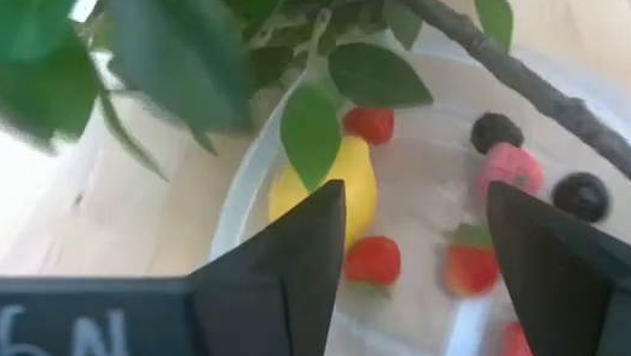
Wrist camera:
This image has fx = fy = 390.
Say the depth of the strawberry at <368, 122>.
A) 13 centimeters
B) 20 centimeters
Answer:
B) 20 centimeters
The dark berry at <493, 130> sideways from the fingers: how far?
A) left 5 centimeters
B) right 5 centimeters
Answer:
B) right 5 centimeters
Tell me the along-axis distance from the gripper's tips to the dark berry at <493, 130>.
A) 22 centimeters
B) 11 centimeters
Answer:
B) 11 centimeters
Is the strawberry at <368, 122> rightward of where the gripper currently is?
A) No
B) Yes
Answer:
A) No
